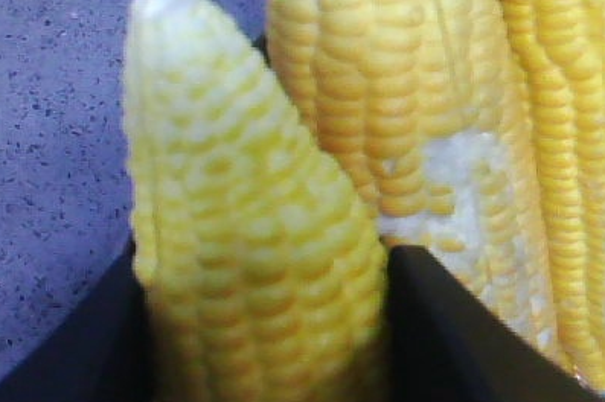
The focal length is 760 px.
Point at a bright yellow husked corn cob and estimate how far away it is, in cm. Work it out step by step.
Pixel: (262, 258)
Opposite edges: (135, 262), (377, 233)
Size in pixels = √((377 − 135)² + (262 − 233)²) = 244 px
Actual size ≈ 3.5 cm
Distance from the camera = focal length × actual size ÷ size in pixels = 760 × 3.5 ÷ 244 = 10.9 cm
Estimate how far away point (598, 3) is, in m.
0.143
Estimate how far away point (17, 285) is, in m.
0.270
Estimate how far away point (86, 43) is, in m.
0.309
